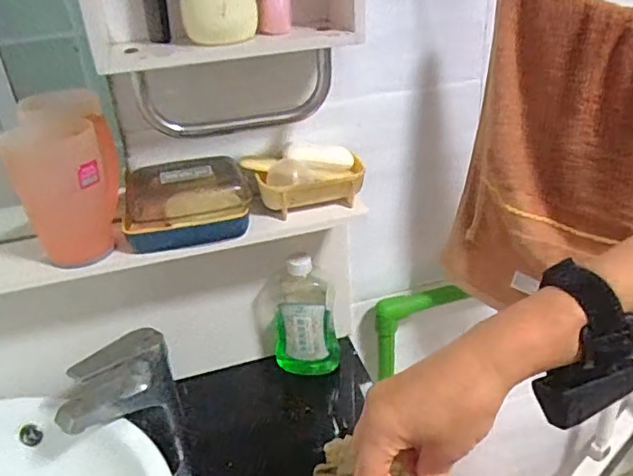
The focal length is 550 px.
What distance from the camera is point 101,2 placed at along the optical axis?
0.53 m

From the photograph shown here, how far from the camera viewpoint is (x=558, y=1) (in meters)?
0.52

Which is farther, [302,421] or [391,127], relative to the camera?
[302,421]

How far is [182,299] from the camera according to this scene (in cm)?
73.4

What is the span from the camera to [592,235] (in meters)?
0.60

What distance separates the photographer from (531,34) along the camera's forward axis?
0.55m

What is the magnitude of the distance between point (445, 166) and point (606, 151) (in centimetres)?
21.6

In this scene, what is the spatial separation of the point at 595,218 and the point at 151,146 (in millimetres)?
488

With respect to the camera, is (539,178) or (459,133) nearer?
(539,178)

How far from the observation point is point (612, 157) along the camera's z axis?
1.814 feet

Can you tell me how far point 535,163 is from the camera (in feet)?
1.95

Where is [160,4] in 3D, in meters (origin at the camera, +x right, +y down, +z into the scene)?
(-0.149, -0.223, 0.530)

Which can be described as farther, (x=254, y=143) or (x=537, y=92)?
(x=254, y=143)

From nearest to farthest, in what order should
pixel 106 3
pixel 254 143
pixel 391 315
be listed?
pixel 106 3
pixel 254 143
pixel 391 315

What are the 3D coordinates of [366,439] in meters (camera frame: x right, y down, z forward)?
(0.031, 0.127, 0.349)

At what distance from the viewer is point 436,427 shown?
0.33m

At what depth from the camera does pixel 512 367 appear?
0.33 m

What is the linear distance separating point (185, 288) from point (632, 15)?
1.878 feet

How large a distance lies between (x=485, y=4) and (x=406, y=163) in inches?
8.11

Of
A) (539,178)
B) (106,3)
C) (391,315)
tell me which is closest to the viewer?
(106,3)

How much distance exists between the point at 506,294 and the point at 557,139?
0.23 meters

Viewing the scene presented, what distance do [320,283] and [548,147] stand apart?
1.041 ft

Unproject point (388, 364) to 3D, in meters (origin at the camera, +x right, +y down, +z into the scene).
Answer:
(0.102, 0.179, 0.780)
